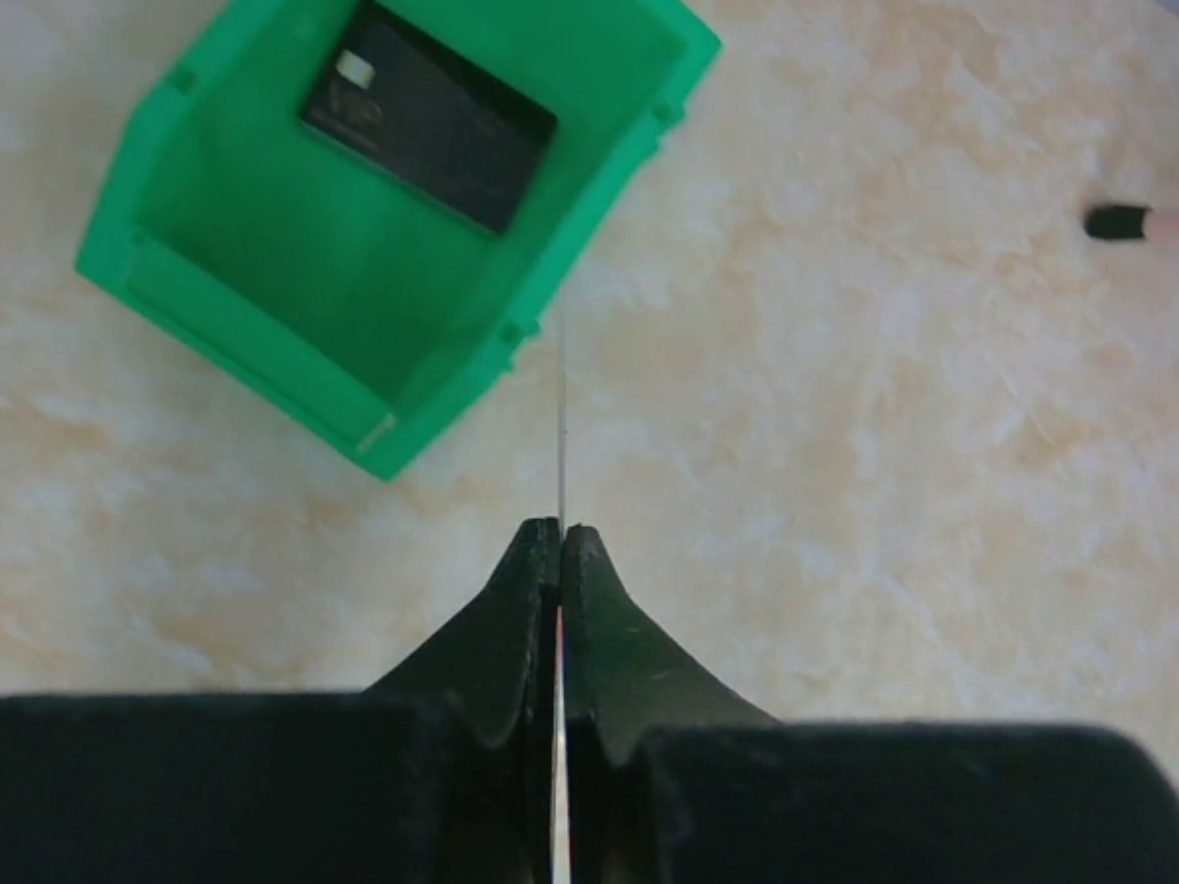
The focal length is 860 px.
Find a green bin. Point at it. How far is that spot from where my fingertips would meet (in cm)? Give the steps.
Where the fingertips would meet: at (558, 549), depth ≈ 14.9 cm
Green bin: at (199, 219), depth ≈ 29.9 cm
Ahead = object depth - fingertip depth = 29.9 - 14.9 = 15.0 cm
Right of the fingertips ≈ -12.6 cm
Down from the fingertips ≈ -9.6 cm
Distance = sqrt(ahead^2 + right^2 + down^2) = sqrt(15.0^2 + (-12.6)^2 + (-9.6)^2) = 21.8 cm
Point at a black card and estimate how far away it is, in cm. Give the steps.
Location: (427, 114)
Edges: (332, 57), (531, 177)
Apparent span = sqrt((531 - 332)^2 + (177 - 57)^2) = 232 px
Real span ≈ 8.4 cm
Distance from the camera = focal length * real span / apparent span = 860 * 8.4 / 232 = 31.1 cm
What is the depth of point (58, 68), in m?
0.287
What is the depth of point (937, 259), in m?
0.412
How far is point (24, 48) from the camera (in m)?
0.284
